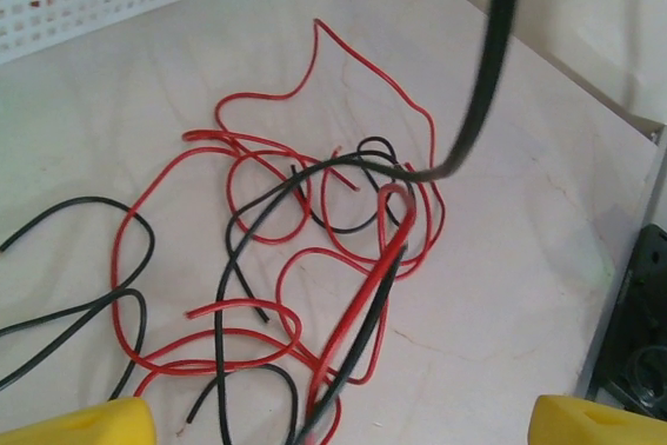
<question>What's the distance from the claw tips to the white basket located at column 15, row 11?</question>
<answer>11.7 in</answer>
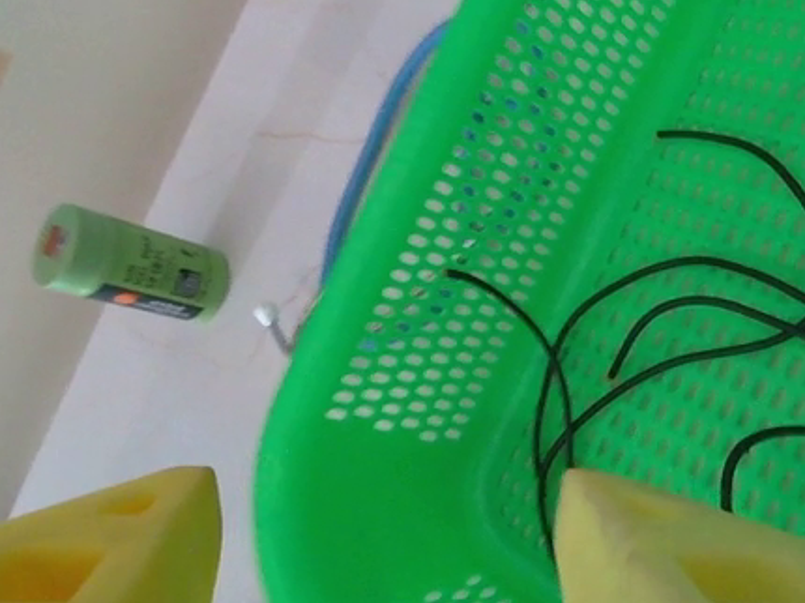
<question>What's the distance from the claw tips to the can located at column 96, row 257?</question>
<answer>13.9 in</answer>
